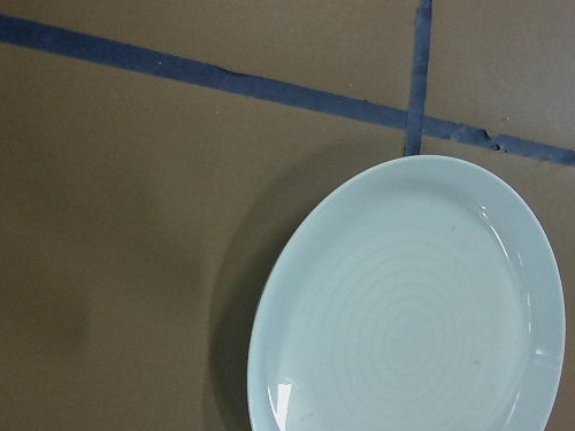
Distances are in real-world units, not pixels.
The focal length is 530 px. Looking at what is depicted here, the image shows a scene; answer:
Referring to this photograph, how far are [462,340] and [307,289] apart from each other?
9.9cm

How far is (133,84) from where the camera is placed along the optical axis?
20.7cm

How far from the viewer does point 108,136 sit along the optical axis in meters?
0.20

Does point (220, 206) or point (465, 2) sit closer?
point (220, 206)

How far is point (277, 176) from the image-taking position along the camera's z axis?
9.20 inches

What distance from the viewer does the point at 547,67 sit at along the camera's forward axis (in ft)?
1.00

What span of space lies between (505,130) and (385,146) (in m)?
0.08

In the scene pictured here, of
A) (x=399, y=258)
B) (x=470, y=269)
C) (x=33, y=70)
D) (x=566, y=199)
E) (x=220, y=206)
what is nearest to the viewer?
(x=33, y=70)

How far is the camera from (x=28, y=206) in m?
0.19

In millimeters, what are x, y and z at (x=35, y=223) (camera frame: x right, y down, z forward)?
(-90, 3, 194)

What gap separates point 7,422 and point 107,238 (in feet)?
0.24

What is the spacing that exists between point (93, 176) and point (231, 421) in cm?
11.6

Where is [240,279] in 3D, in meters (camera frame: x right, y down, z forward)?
(-0.020, 0.027, 0.228)

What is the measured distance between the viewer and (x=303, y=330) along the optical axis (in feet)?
0.78

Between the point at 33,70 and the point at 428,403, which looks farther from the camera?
the point at 428,403

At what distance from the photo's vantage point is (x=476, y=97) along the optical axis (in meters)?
0.28

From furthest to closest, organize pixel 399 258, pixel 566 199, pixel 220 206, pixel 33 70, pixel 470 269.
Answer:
1. pixel 566 199
2. pixel 470 269
3. pixel 399 258
4. pixel 220 206
5. pixel 33 70

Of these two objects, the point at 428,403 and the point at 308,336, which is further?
the point at 428,403

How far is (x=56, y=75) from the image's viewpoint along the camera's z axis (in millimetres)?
196

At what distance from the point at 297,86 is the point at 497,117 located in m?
0.12

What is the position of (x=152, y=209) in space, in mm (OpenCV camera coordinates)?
(-53, -2, 211)

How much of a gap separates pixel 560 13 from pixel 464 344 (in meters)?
0.20

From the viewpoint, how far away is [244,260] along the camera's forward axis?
0.23 metres
